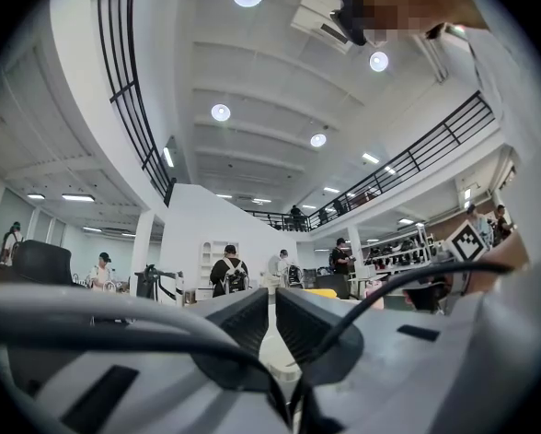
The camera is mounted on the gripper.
Operator: Which object, point x=268, y=187 or point x=338, y=131, has more distance to the camera?
(A) point x=338, y=131
(B) point x=268, y=187
Robot: B
Operator: Between point x=325, y=252 and point x=207, y=283, which is at greater depth?
(A) point x=207, y=283
(B) point x=325, y=252
Robot: B
Operator: I'm trying to tell which is farther from the camera, point x=288, y=111 or point x=269, y=207.
(A) point x=288, y=111
(B) point x=269, y=207
Robot: B
